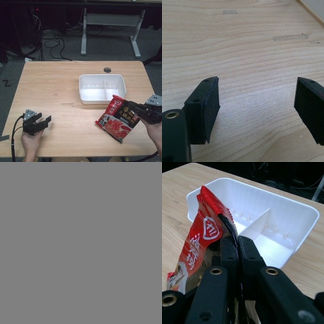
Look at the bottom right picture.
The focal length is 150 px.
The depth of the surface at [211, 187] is 34.2 centimeters.
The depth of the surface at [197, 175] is 57.0 centimeters.
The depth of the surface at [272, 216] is 34.2 centimeters.
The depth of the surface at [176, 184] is 51.1 centimeters.
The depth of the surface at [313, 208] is 28.5 centimeters.
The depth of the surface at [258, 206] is 35.0 centimeters.
